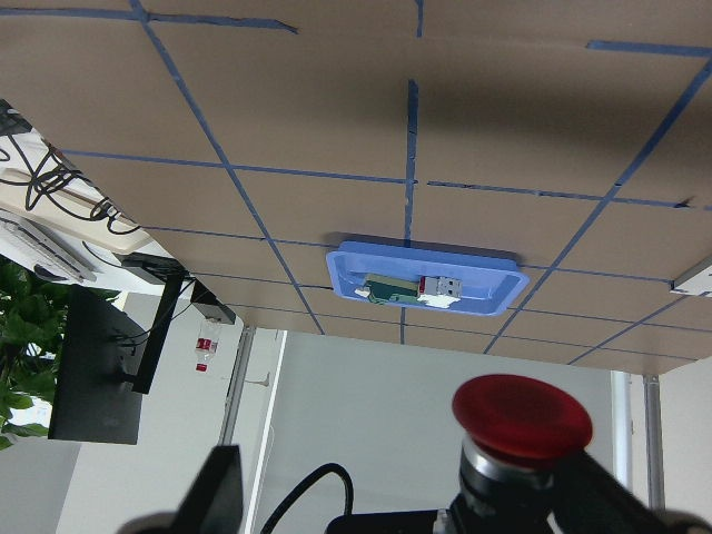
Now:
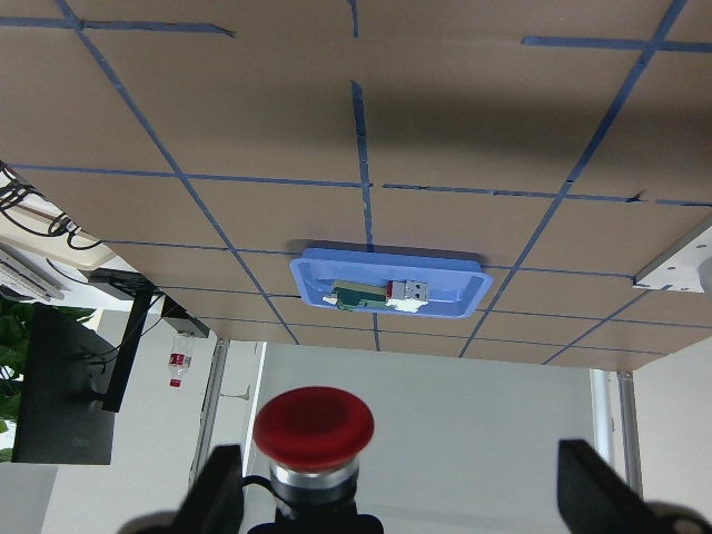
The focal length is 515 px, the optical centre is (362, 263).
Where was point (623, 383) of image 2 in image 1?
[649, 386]
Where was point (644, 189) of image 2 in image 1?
[694, 195]
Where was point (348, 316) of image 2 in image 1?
[377, 309]
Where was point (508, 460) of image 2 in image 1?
hidden
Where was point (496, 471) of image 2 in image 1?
hidden
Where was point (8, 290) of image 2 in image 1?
[43, 271]
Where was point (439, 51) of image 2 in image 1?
[502, 52]
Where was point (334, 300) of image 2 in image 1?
[366, 293]
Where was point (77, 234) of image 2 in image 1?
[117, 219]
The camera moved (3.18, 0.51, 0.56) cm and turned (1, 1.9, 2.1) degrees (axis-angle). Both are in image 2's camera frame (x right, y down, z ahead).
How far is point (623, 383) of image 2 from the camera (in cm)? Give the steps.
Same point in image 1: (649, 386)
Lens distortion: small
Without the rotation = (649, 386) rotated by (-1, -1.9, -2.1) degrees = (633, 383)
Parallax in x = 633 - 623 = 10 px
Pixels from centre = 633 - 362 = 271 px
Depth = (focal length * move right - pixels from centre * move ahead) / parallax = (515 * 3.18 - 271 * 0.56) / 10 = (1637.7 - 151.76) / 10 = 1485.94 / 10 = 148.6 cm
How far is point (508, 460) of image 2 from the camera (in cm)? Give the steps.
Same point in image 1: hidden, so can't triangulate
Depth ~ 207.3 cm
